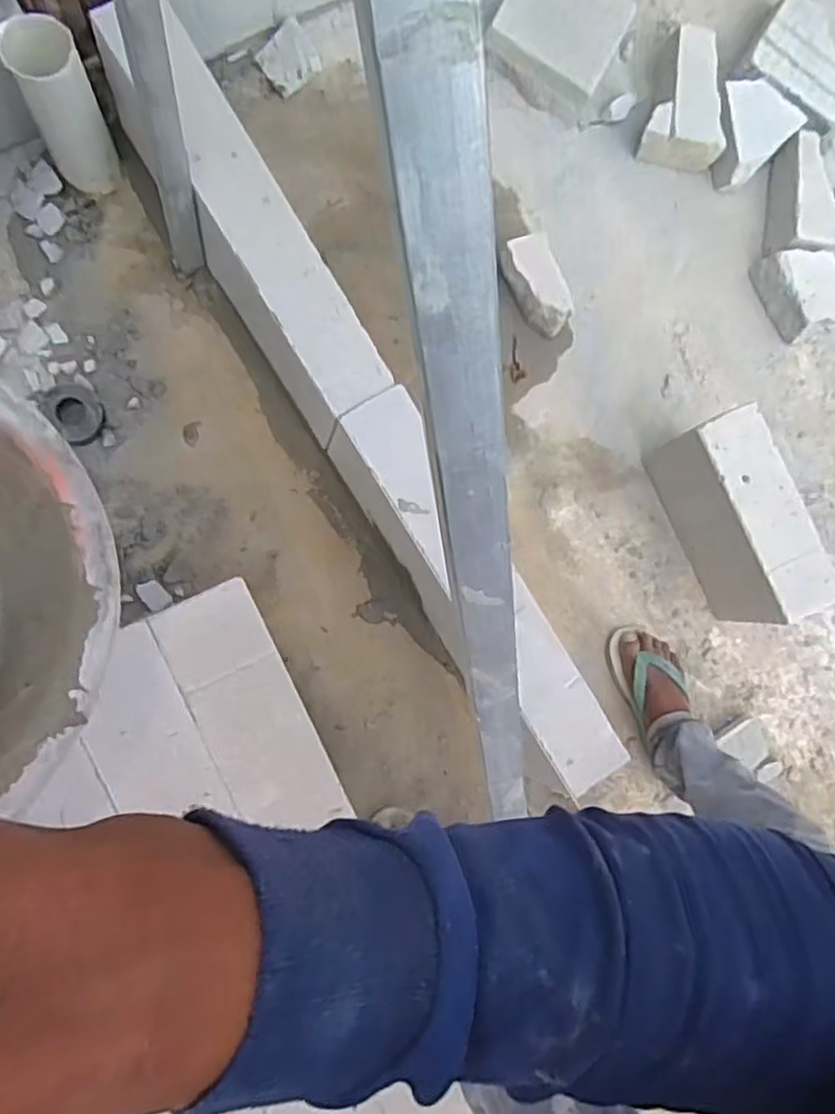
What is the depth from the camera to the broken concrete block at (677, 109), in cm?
121.9
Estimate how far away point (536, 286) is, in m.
1.141
